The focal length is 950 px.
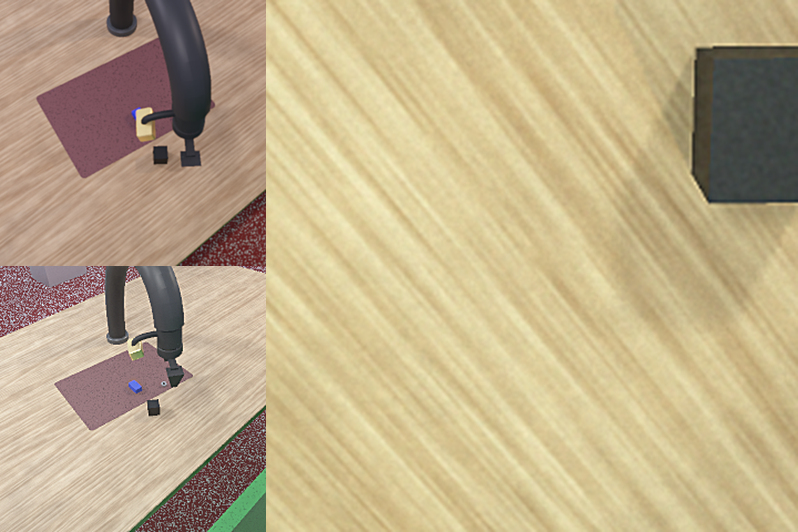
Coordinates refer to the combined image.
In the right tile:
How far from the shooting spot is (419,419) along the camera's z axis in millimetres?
285

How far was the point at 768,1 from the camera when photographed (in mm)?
245

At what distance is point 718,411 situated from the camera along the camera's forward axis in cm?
28.1

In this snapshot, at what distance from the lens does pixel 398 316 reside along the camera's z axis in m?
0.28

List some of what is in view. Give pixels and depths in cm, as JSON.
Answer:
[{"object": "cube", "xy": [776, 123], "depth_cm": 22.0}]

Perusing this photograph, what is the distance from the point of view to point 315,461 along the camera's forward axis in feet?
0.95

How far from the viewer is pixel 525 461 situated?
0.29 meters

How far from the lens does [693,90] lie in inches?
9.95

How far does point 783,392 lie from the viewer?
0.28 metres
